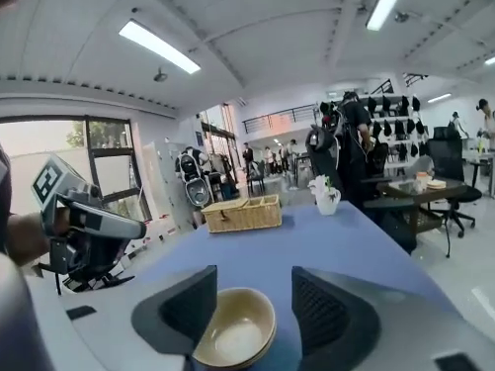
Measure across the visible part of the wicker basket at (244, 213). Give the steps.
Physical span ≈ 31.0 cm
Opposite edges: (205, 219), (281, 210)
Span in pixels = √((281 - 205)² + (219 - 210)²) = 77 px
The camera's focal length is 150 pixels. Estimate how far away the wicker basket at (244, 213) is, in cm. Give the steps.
Distance = focal length · physical span / span in pixels = 150 · 31.0 / 77 = 60.4 cm
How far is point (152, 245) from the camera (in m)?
2.347
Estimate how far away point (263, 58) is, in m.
2.162
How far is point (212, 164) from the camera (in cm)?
478.8
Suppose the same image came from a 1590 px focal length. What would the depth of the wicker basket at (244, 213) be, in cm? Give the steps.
Distance = focal length · physical span / span in pixels = 1590 · 31.0 / 77 = 640.1 cm
